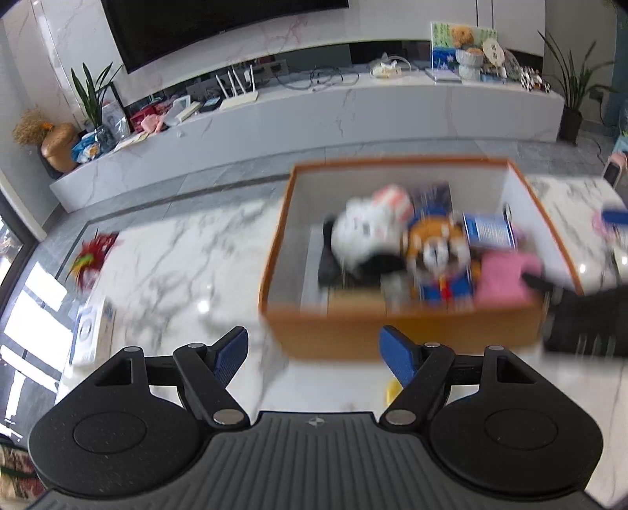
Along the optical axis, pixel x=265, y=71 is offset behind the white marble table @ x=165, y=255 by 0.788 m.
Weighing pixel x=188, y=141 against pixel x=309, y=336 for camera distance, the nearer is pixel x=309, y=336.
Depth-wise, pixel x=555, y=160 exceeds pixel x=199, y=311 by 0.719 m.
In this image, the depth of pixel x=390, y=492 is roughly 0.038 m.
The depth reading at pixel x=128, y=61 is 1.045 m.
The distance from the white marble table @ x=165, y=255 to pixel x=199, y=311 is 0.161 m.
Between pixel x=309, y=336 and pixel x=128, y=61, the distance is 1.717 m.
